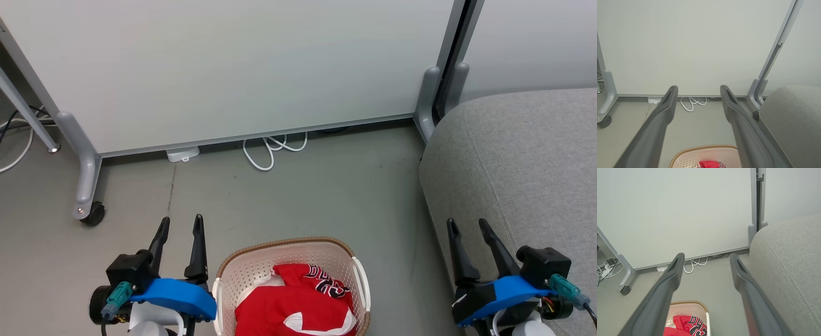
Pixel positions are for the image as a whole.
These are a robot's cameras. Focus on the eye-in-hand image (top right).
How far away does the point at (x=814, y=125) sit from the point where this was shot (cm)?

41 cm.

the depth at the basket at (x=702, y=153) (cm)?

44 cm.

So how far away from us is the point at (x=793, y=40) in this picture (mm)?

727 mm.

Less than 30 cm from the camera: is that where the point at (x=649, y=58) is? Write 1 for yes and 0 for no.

0

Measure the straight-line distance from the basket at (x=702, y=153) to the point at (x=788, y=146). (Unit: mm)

360 mm.

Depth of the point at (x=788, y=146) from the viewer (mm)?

488 mm.

